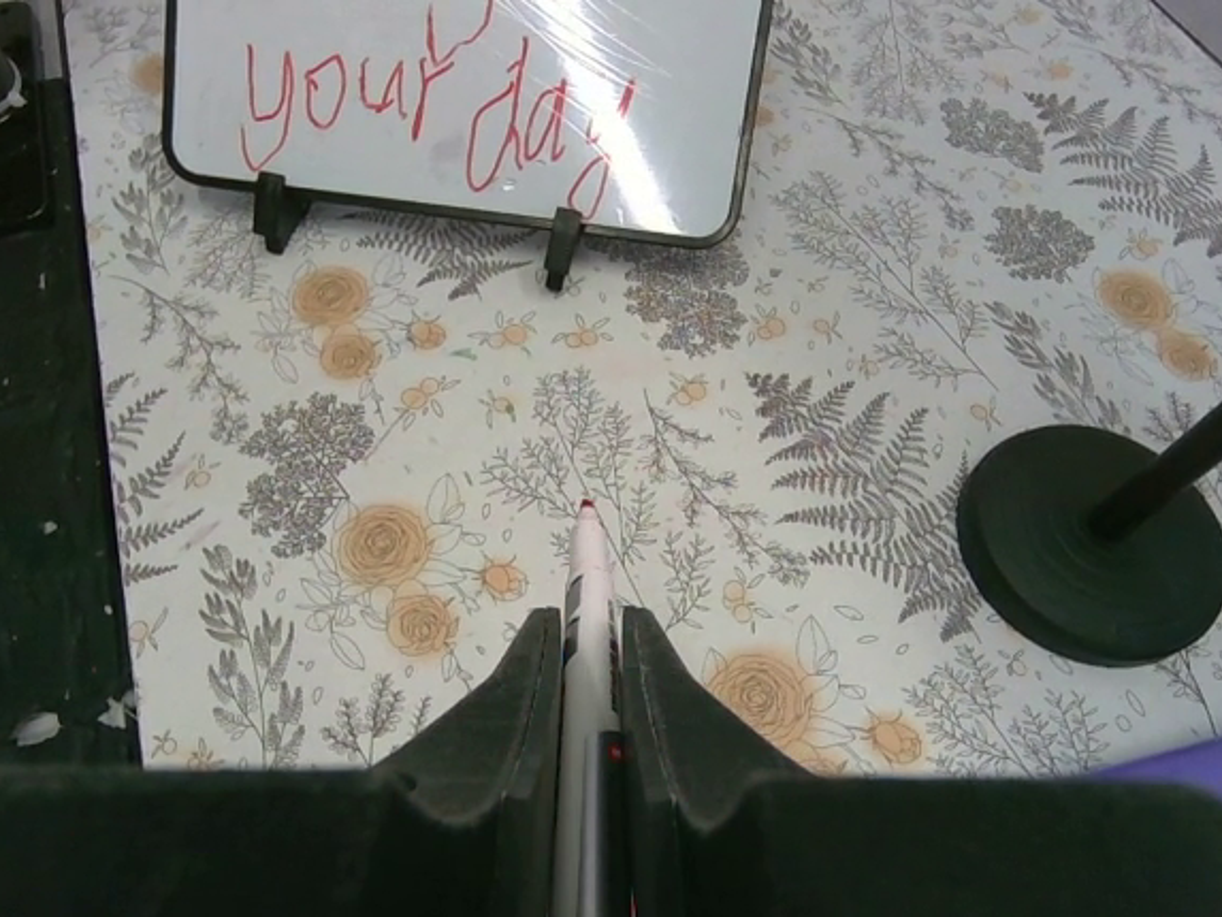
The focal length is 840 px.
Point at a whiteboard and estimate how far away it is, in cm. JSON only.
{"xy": [510, 111], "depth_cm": 41.2}
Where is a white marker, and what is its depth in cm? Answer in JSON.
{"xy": [587, 715], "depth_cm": 12.1}
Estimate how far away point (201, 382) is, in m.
0.398
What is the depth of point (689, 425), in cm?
39.7
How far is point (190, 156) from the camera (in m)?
0.427
